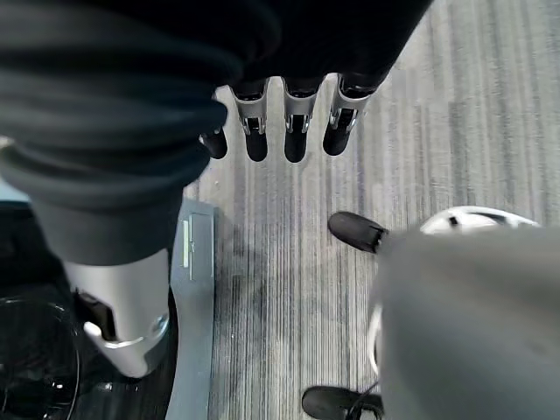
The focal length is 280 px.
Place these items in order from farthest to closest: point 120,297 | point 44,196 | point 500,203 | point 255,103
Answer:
point 500,203
point 255,103
point 120,297
point 44,196

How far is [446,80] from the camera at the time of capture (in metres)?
0.601

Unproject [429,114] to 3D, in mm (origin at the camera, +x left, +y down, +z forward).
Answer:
(-357, -237, 604)

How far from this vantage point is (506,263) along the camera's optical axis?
11.2 cm

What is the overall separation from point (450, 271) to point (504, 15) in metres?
0.781

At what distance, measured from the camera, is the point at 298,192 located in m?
0.648

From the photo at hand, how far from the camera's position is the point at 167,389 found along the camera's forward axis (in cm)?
44.2

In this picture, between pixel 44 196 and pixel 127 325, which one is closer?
pixel 44 196

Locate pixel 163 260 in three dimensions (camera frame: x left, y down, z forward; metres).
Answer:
(0.027, 0.010, 0.072)

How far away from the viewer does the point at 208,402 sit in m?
0.618

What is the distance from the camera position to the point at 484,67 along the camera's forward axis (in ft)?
1.928

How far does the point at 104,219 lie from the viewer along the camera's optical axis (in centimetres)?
5.3

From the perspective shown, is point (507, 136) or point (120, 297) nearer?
point (120, 297)

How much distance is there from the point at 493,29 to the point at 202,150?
831 millimetres

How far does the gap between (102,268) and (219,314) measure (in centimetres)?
65.9

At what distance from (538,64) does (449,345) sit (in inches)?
30.57

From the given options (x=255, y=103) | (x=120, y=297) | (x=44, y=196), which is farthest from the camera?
(x=255, y=103)

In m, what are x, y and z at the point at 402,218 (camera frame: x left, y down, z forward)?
(-0.296, -0.010, 0.600)

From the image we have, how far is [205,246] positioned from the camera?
596 millimetres

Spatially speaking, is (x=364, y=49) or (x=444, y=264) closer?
(x=364, y=49)

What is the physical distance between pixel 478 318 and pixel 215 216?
0.623 metres

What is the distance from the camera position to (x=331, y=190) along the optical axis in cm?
63.3

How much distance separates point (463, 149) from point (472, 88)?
0.133 metres
